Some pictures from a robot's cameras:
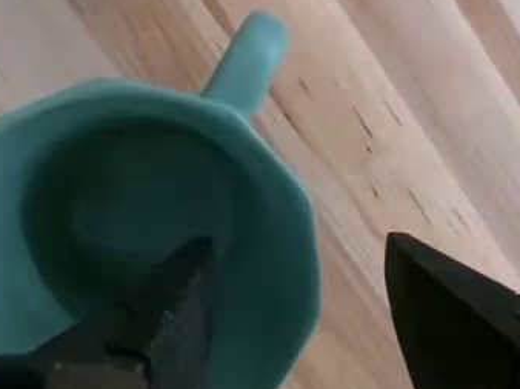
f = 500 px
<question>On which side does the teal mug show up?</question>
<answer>Left.</answer>
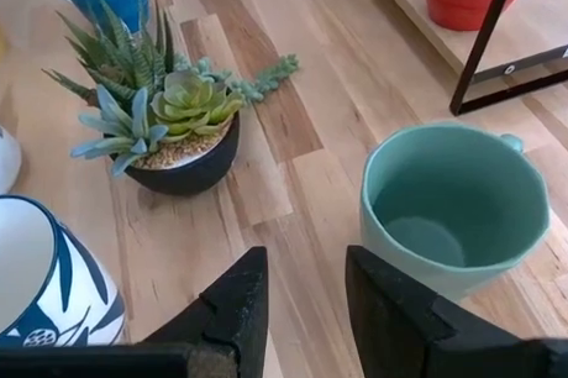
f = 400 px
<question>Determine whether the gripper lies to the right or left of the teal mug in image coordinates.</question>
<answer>Left.</answer>
